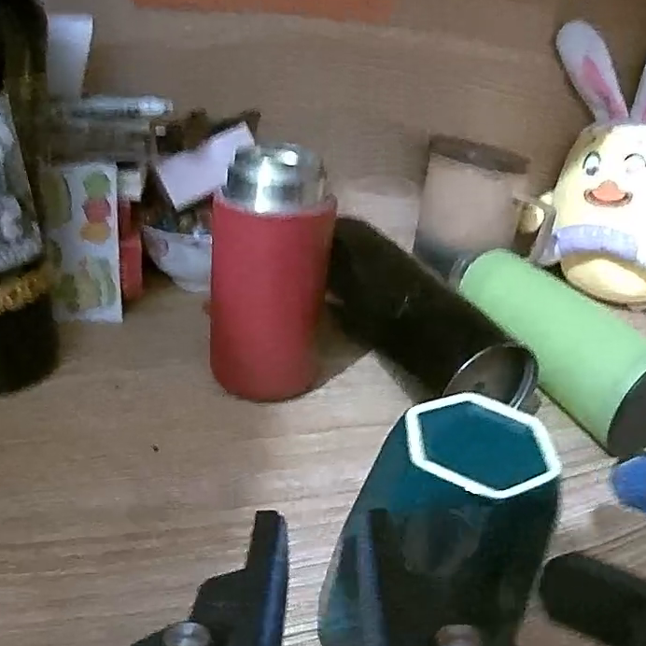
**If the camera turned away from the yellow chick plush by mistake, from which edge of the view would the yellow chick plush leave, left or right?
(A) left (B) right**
(B)

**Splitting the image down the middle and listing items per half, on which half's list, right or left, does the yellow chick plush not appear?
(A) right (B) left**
(B)

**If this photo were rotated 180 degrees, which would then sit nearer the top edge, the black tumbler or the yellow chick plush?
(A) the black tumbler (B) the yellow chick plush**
(A)

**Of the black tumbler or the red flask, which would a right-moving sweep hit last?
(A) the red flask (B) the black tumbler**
(B)

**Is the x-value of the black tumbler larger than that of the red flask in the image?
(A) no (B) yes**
(B)

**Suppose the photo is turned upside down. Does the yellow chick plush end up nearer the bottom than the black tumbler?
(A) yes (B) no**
(A)

